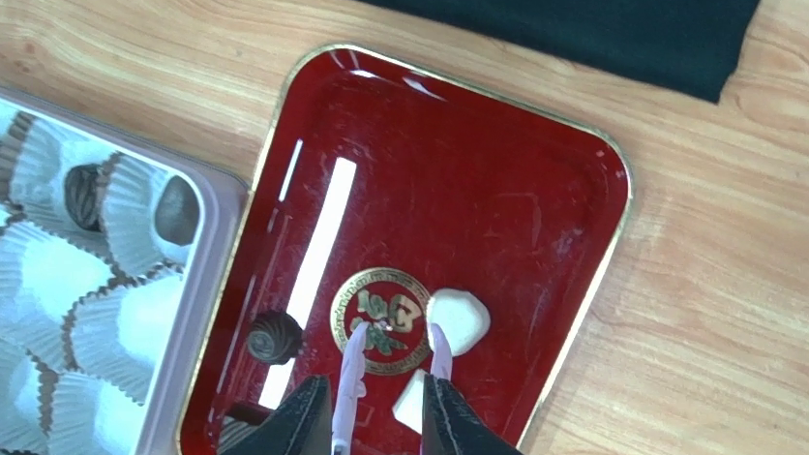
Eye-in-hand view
Question: Can I get the width of the white chocolate?
Answer: 3.1 cm.

Question: how far is the red tray located at (547,158) from the white chocolate located at (459,319) in real life
Answer: 8.6 cm.

